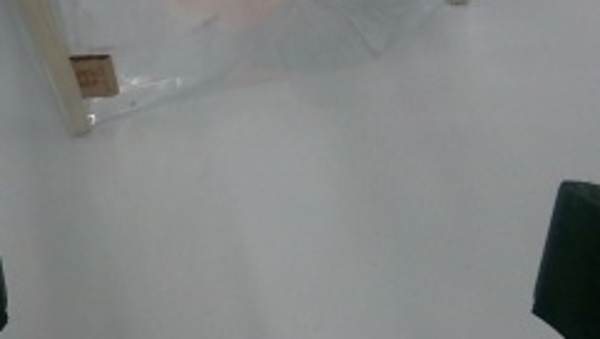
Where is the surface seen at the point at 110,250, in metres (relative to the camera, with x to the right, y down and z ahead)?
(-0.092, 0.039, 0.253)

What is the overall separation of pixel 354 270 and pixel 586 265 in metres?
0.183

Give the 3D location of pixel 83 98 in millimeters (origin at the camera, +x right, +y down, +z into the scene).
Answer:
(-103, -34, 251)

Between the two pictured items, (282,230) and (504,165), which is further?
(504,165)

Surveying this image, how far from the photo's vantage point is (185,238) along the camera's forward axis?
260 mm

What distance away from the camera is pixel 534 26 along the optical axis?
1.068 feet

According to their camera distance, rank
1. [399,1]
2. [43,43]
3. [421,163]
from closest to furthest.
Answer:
[43,43] < [421,163] < [399,1]

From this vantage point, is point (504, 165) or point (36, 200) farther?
point (504, 165)

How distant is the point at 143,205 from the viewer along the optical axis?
0.863 ft

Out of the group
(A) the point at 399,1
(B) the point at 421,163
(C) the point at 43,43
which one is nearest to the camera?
(C) the point at 43,43

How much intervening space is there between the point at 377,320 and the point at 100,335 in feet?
0.427

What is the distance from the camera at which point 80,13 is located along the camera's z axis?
303mm

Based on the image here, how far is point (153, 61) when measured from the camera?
293mm

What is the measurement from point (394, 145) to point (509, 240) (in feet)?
0.238

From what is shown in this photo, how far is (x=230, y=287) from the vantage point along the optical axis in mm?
254

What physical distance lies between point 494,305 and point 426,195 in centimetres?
6.1

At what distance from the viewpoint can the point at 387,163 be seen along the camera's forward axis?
286 mm

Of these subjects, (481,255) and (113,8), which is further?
(113,8)

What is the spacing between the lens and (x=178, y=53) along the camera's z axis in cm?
29.6

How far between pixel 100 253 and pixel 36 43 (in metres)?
0.102

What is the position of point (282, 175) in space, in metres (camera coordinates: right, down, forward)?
(-0.010, 0.003, 0.277)

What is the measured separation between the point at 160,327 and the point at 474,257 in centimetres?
15.5

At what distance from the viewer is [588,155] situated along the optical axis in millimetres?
301
